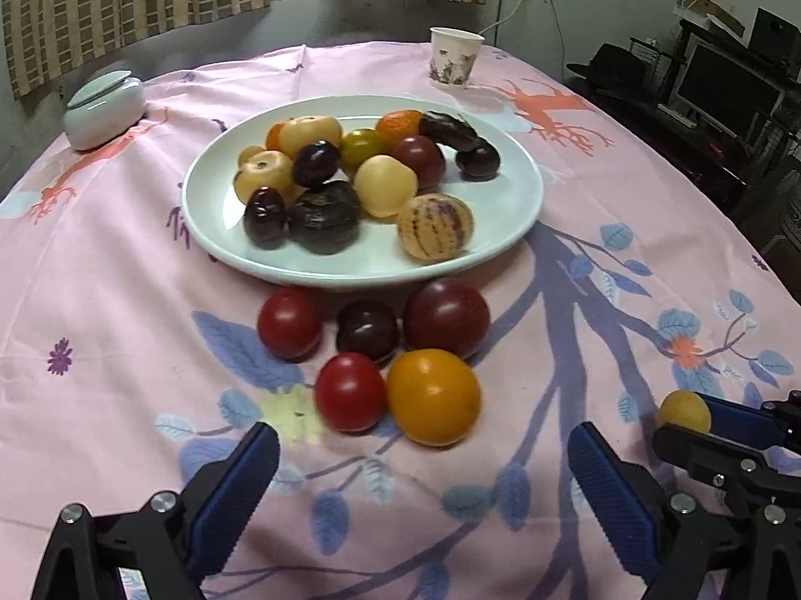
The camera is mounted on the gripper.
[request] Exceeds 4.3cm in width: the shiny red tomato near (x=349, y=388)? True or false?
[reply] False
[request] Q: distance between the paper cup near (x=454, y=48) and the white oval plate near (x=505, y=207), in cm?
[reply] Approx. 29.7cm
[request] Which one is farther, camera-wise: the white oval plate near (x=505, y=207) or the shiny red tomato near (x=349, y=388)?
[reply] The white oval plate
